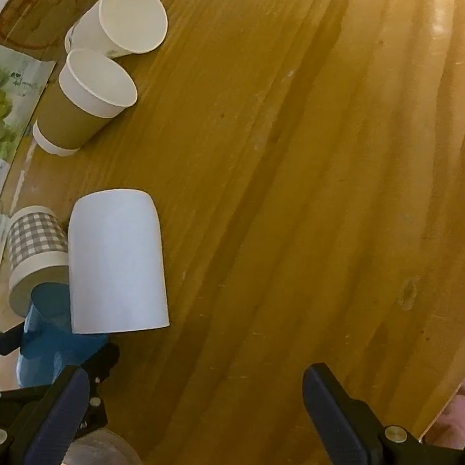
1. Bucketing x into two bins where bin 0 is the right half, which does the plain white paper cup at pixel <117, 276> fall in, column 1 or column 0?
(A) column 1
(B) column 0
A
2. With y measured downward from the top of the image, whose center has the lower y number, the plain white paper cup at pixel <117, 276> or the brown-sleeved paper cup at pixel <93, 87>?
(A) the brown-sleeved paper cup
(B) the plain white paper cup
A
